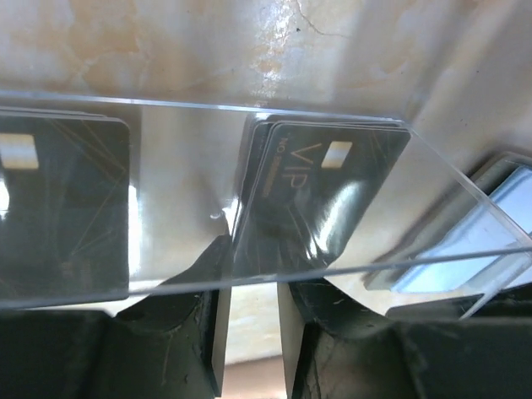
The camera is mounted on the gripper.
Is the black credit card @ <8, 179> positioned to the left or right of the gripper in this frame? left
